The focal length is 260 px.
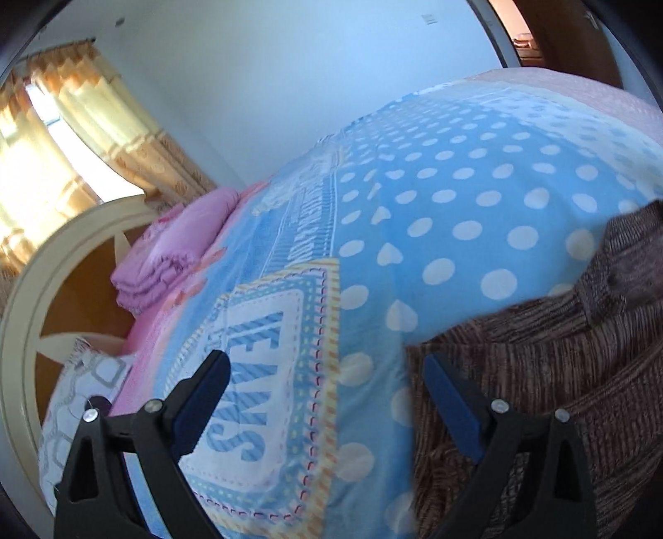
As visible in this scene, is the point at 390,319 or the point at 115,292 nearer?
the point at 390,319

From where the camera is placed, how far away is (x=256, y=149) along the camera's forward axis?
180.7 centimetres

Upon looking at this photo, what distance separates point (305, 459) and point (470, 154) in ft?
1.350

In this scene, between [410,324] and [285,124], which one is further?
[285,124]

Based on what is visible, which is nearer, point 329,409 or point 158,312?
point 329,409

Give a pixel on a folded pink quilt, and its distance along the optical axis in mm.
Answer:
(174,257), 678 mm

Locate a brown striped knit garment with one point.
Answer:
(560,353)

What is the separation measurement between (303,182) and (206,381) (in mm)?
610

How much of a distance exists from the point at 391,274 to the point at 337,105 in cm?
184.1

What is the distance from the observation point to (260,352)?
0.854ft

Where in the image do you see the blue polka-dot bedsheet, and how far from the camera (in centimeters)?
(435, 207), 26.1 centimeters

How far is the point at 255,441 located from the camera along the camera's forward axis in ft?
0.608

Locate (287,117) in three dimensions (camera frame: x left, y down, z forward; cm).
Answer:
(27.5, -125.5, 161.9)

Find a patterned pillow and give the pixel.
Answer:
[78,398]

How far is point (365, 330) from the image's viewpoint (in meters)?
0.207

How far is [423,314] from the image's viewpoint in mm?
186

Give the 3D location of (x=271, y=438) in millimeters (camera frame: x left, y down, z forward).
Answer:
(44, 130, 180)

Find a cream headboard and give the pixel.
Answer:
(25, 311)

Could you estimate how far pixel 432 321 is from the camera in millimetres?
177

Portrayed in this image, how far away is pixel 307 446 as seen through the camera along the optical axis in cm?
16.0

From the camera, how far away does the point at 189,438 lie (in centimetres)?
6.5

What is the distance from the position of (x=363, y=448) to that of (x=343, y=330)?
0.105 metres
